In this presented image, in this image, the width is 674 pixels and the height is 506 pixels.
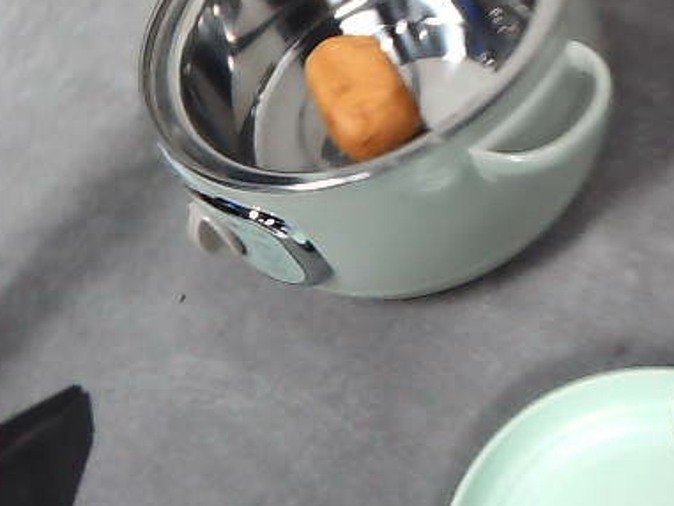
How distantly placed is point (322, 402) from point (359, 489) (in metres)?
0.054

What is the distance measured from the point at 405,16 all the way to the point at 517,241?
173mm

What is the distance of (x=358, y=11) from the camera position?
49.0 cm

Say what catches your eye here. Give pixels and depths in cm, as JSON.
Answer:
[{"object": "potato", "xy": [365, 96], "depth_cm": 42.0}, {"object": "open steamer", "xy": [405, 229], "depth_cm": 37.5}]

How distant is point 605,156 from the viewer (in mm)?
457

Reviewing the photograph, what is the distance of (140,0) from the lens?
2.348ft

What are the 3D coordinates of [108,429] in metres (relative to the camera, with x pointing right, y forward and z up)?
(-0.139, 0.505, -0.107)

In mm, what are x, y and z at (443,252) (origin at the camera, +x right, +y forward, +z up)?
(53, 393, 0)

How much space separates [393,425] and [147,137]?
0.317 m

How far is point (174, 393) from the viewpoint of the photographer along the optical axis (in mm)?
498

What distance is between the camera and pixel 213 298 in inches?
20.55

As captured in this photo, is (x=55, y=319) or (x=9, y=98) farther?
(x=9, y=98)

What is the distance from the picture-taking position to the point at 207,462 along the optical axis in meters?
0.466

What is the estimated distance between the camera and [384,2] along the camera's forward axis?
0.489 meters

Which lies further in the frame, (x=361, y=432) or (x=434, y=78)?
(x=434, y=78)

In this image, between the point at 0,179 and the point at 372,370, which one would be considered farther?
the point at 0,179

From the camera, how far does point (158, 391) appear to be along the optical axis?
1.652 ft

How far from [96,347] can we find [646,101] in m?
0.381
